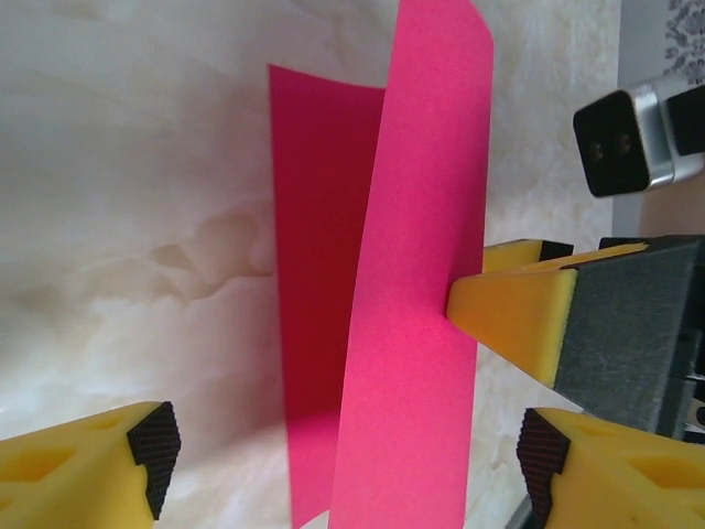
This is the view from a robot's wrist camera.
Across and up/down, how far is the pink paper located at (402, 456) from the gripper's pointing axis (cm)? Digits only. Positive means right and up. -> 1.8, -4.6
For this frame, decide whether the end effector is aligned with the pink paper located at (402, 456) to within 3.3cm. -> nope
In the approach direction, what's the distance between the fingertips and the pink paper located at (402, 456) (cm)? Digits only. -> 3.2
